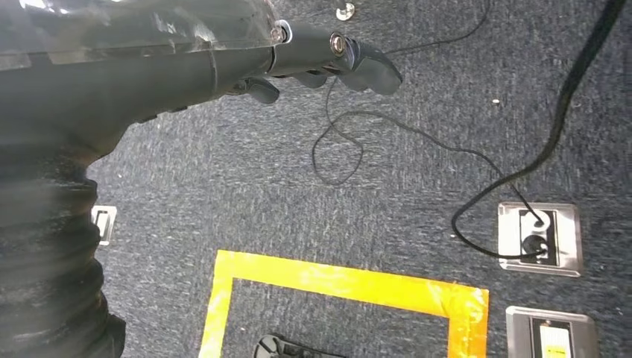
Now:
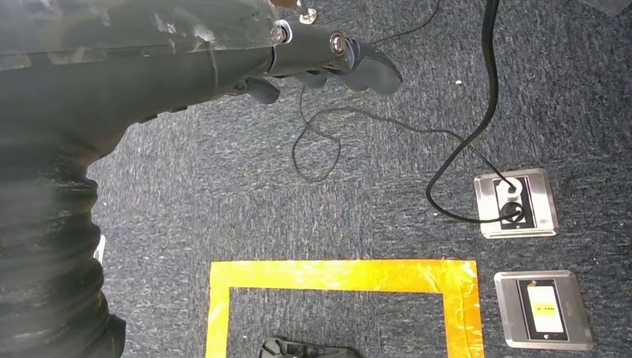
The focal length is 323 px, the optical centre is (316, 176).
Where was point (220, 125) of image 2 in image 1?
[242, 113]
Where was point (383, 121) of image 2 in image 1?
[410, 131]
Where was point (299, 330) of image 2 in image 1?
[298, 331]
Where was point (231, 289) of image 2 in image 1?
[234, 279]
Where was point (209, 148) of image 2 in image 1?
[229, 134]
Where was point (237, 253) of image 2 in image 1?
[244, 245]
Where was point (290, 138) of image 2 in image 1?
[311, 135]
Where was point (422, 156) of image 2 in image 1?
[446, 174]
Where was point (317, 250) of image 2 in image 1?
[325, 253]
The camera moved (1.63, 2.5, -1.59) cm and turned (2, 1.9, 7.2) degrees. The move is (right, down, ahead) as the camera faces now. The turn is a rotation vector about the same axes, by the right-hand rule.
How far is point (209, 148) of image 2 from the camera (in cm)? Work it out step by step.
Match in image 1: (229, 134)
Lens distortion: small
With the camera's turn undone = (229, 134) rotated by (-2, -1.9, -7.2) degrees = (214, 157)
Disparity in y = 157 - 148 = 9 px, too small to triangulate
Estimated depth ~ 81.8 cm
